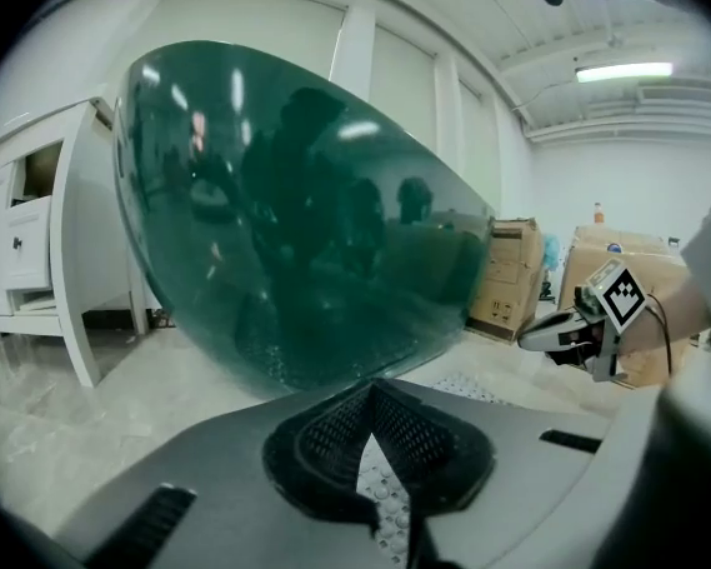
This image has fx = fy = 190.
pixel (515,206) depth value (metres): 1.92
pixel (530,184) vs pixel (444,125) closest: pixel (444,125)
pixel (440,166) range from camera (metres): 0.33
depth to pixel (537,205) (metres): 2.32
